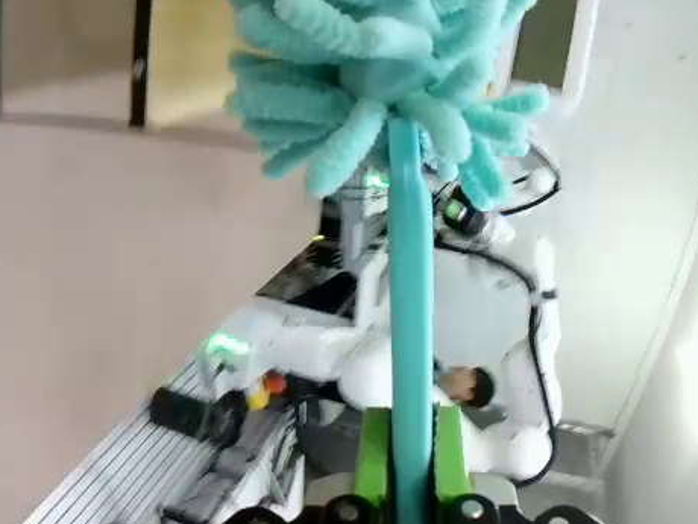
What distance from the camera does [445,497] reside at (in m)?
0.113

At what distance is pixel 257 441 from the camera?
128.7cm

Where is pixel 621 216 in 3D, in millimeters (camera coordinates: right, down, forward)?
(1742, -307, 3226)

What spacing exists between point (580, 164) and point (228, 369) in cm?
284.9

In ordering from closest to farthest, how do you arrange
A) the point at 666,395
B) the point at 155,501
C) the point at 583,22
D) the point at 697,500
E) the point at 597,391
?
the point at 583,22 < the point at 155,501 < the point at 697,500 < the point at 666,395 < the point at 597,391

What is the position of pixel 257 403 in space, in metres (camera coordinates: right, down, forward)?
(-0.213, 0.321, 1.220)

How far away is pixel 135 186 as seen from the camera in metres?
0.556

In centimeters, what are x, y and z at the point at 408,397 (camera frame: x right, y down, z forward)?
(1.4, 3.2, 12.5)

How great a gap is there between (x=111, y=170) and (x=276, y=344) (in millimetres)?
612

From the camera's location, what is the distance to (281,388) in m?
1.274

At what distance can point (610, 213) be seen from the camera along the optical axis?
3247mm

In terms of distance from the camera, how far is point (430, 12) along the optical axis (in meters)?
0.123

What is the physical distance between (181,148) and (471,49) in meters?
0.558

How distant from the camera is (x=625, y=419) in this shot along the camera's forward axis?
3610 millimetres

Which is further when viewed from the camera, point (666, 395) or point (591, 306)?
point (591, 306)

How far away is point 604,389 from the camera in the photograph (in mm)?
3661

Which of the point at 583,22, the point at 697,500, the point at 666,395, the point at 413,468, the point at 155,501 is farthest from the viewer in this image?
the point at 666,395

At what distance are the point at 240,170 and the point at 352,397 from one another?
448 millimetres

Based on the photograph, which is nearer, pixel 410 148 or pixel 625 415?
pixel 410 148

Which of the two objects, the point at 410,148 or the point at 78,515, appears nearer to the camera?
the point at 410,148

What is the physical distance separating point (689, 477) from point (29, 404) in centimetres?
302.4

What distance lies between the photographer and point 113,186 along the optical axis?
0.519m

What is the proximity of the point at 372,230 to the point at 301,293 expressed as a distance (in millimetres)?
555
